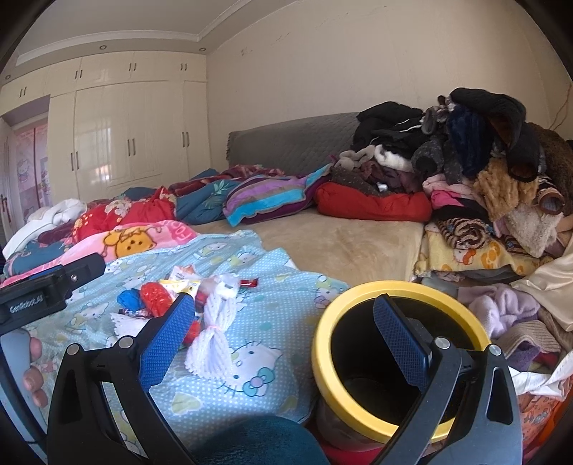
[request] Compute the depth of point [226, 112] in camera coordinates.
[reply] Approximately 257.1 cm.
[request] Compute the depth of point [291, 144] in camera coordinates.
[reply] Approximately 179.5 cm.
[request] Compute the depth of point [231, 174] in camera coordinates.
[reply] Approximately 152.7 cm.
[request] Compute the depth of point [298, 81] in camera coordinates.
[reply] Approximately 177.8 cm.
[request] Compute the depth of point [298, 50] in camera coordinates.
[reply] Approximately 163.9 cm.
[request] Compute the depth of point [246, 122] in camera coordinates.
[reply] Approximately 238.6 cm.
